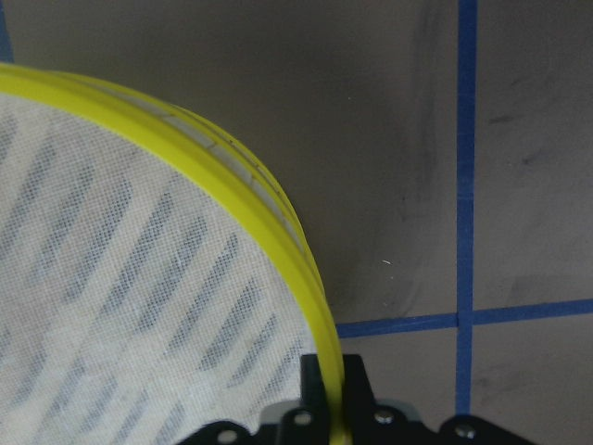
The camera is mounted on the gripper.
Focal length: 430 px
From the camera's point of view, which is nearer: point [131, 223] or point [116, 122]?
point [116, 122]

From the camera's point of view, which is nearer: point [208, 44] or point [69, 107]?
point [69, 107]

From the camera's point of view, which is nearer: point [546, 420] or point [293, 159]?
point [293, 159]

How far into the scene is point [439, 167], counting from the camera?
24.2 cm

